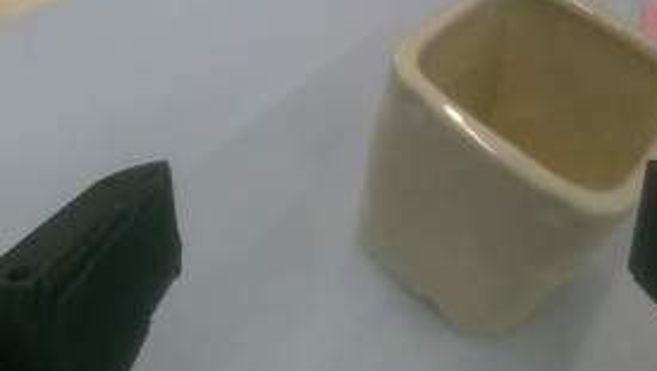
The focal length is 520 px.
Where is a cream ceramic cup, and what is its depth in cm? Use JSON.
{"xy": [538, 96], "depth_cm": 20.8}
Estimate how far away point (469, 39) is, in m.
0.181
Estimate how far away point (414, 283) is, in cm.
20.8
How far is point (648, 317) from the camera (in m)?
0.224
